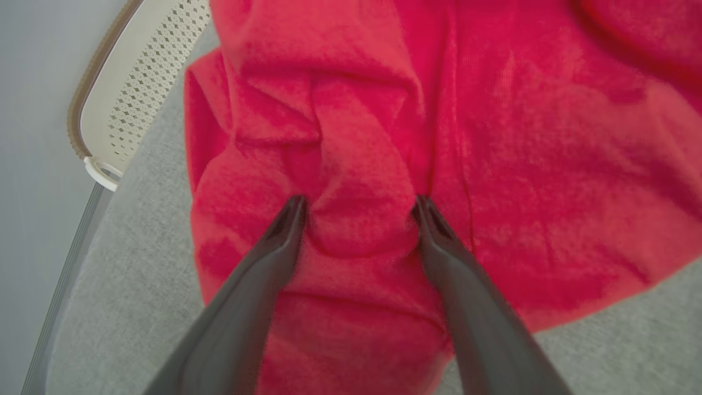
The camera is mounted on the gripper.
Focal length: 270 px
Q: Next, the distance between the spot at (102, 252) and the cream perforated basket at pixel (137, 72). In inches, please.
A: 15.2 inches
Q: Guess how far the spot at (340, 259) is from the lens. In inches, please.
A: 3.6 inches
